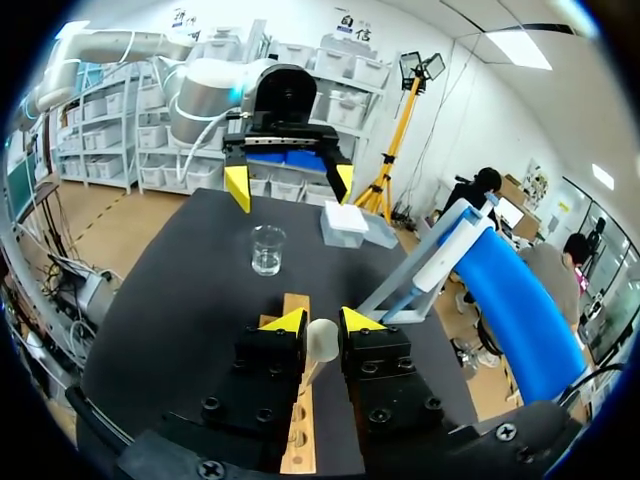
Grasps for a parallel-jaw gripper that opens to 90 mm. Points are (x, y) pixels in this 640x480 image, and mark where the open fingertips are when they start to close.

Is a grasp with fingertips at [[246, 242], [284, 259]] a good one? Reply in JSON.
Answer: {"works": true}

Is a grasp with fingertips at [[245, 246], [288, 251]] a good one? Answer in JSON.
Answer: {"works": true}

